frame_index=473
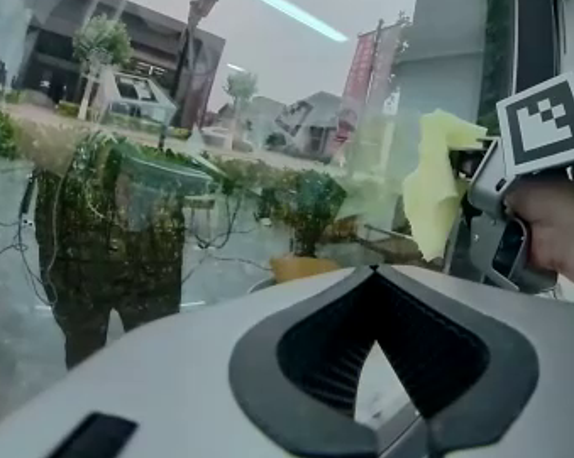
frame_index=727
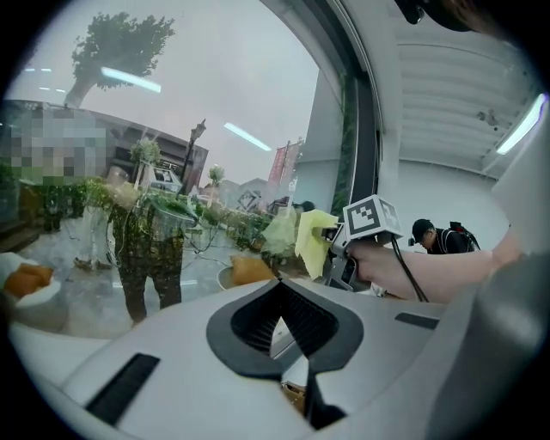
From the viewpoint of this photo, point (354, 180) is 711 mm away.
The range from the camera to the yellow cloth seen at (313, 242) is 331 mm.
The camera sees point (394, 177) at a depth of 1219 mm.
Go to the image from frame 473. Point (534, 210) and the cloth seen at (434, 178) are 131 mm apart.
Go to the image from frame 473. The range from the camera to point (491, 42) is 461 mm.
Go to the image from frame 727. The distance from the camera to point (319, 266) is 302 mm.
